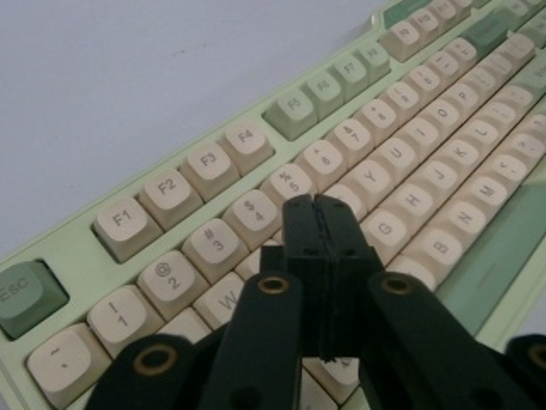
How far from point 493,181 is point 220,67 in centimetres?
16.5

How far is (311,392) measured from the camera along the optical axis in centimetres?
11.0

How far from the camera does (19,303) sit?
0.111 metres

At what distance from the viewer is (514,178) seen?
0.159m

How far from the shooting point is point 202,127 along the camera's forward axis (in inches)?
8.02

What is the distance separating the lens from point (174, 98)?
21.4cm

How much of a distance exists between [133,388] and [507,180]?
0.544 ft

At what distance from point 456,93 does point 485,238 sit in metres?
0.079

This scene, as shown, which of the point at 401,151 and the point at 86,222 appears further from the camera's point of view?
the point at 401,151

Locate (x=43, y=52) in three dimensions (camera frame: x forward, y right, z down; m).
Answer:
(0.229, -0.143, -0.095)

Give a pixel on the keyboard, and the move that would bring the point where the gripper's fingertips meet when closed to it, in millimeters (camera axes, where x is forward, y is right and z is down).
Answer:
(439, 154), offset (52, 65, -30)

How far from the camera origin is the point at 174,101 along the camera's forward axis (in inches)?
8.40

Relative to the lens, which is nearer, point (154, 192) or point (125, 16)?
point (154, 192)

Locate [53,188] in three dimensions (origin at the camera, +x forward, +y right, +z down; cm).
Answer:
(17.7, -10.5, -0.8)

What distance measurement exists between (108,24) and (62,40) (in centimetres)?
3.1

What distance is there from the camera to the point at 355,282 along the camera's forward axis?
0.072 m

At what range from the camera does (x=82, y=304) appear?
0.398 ft

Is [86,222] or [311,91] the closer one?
[86,222]
